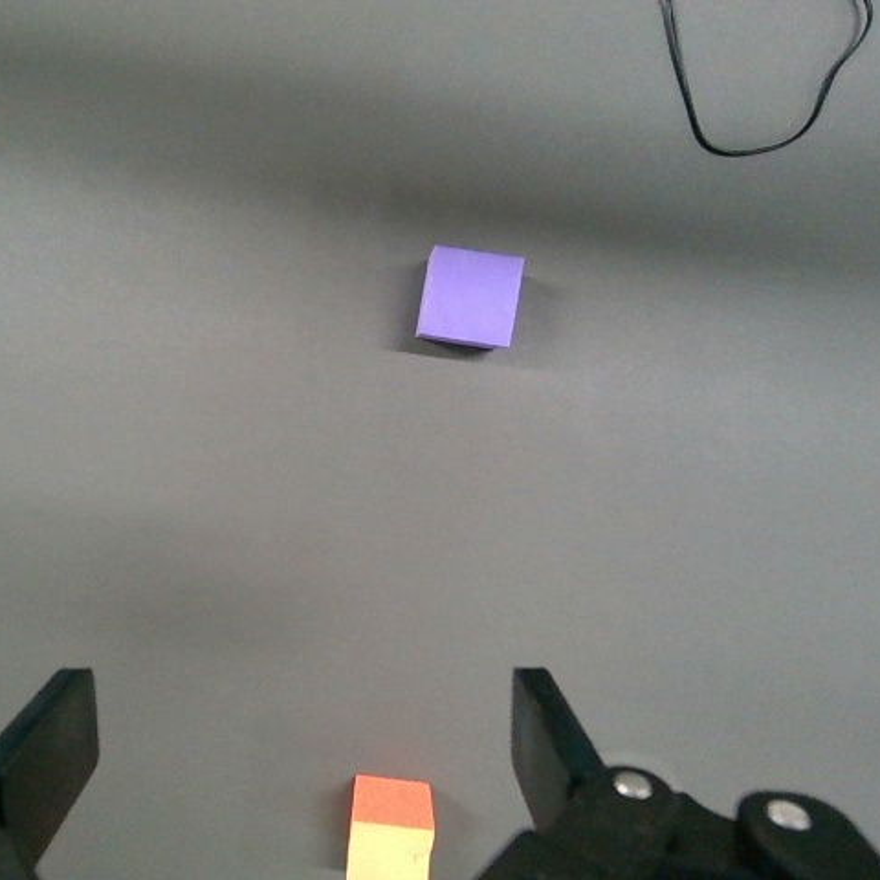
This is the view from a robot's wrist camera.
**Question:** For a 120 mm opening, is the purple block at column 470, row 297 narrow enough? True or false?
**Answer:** true

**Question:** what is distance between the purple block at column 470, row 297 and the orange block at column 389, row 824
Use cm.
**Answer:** approx. 38.4 cm

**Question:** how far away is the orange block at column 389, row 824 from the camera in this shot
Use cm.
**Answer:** approx. 51.9 cm

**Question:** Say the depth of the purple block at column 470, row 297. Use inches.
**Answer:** approx. 18.8 in

